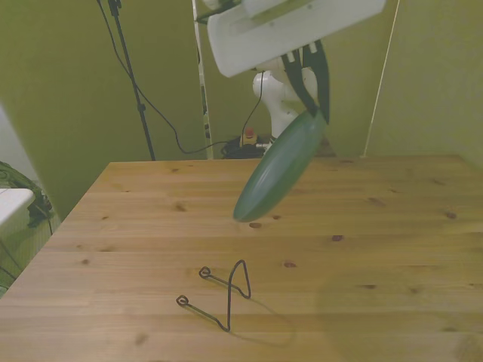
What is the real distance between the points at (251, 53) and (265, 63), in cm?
44.2
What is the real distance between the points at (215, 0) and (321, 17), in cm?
11.8
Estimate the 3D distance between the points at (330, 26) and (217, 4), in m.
0.128
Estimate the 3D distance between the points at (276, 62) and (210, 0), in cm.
46.0
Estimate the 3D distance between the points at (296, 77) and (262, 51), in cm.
5.2
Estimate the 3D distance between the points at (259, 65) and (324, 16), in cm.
46.1
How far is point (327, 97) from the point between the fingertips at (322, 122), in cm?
3.4
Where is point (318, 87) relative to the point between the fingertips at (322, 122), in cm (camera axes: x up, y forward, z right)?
3.7, -2.5, -1.1
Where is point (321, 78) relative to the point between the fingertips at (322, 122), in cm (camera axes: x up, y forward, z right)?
4.7, -2.9, -1.0
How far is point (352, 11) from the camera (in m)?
0.318
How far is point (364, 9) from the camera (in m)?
0.316
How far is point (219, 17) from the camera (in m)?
0.334
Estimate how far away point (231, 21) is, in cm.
34.1
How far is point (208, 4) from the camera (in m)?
0.325
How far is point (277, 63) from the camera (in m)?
0.758
